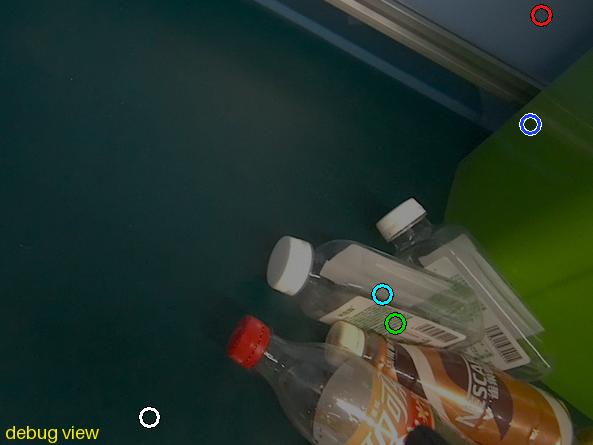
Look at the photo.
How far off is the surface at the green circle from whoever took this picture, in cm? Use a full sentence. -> Along the camera's viewing axis, the surface at the green circle is 32.8 cm out.
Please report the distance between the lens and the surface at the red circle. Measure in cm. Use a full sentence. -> The distance from the camera to the surface at the red circle is 53.4 cm.
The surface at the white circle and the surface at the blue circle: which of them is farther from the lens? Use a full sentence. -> Comparing how far the surface at the white circle and the surface at the blue circle are from the camera, the farther is the surface at the blue circle.
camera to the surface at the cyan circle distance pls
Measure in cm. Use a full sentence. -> The range from the camera to the surface at the cyan circle is 31.8 cm.
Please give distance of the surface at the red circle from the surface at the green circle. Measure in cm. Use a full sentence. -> In the real scene, the surface at the red circle and the surface at the green circle are separated by 39.8 cm, point to point.
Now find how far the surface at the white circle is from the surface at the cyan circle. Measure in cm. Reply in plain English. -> Straight-line distance, the surface at the cyan circle to the surface at the white circle: 17.7 cm.
